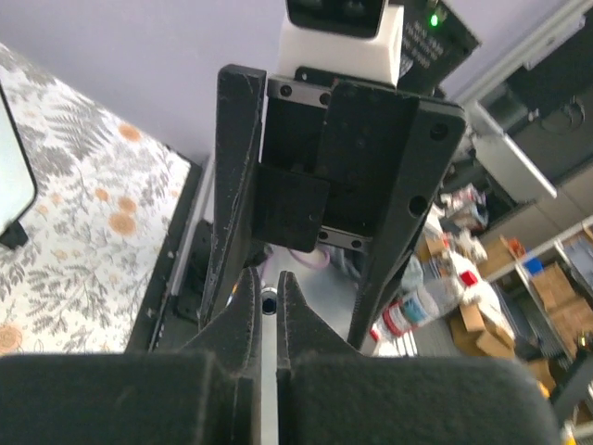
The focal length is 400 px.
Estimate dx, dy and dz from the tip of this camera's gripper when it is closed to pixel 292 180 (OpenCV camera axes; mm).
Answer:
(6, -43, 65)

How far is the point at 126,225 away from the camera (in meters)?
0.565

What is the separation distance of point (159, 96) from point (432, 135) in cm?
68.7

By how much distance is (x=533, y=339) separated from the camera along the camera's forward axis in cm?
382.5

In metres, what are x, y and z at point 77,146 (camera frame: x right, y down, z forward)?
(-0.337, -0.118, 0.595)

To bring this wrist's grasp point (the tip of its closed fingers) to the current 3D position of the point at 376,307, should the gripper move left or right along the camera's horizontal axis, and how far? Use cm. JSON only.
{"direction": "right", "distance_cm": 4.4}

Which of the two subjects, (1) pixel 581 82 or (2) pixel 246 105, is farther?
(1) pixel 581 82

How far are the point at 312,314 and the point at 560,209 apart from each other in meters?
5.429

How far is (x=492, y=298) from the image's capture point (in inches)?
134.03

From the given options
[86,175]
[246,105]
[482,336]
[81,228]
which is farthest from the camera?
[482,336]

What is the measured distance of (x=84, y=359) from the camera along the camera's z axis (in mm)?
32

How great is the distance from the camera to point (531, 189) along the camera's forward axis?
1018 millimetres

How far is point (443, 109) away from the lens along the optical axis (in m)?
0.172

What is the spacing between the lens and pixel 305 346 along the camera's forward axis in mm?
79

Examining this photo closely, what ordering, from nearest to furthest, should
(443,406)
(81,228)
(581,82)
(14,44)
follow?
(443,406), (81,228), (14,44), (581,82)

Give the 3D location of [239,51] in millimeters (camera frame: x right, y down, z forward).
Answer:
(-102, -305, 707)

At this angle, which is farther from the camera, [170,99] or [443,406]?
[170,99]

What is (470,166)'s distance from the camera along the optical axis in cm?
142.2

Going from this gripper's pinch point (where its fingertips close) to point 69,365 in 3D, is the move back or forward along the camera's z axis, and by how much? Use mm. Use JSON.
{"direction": "back", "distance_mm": 117}

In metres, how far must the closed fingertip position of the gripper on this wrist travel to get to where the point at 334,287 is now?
0.712

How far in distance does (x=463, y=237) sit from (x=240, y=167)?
167.07 inches

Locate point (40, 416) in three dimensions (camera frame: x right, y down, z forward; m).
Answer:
(-0.020, 0.015, 0.029)

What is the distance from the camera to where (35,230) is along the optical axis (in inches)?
18.29

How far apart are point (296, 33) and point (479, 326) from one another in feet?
10.370

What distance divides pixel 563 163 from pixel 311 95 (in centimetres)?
534.3

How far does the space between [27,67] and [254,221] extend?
0.627 meters
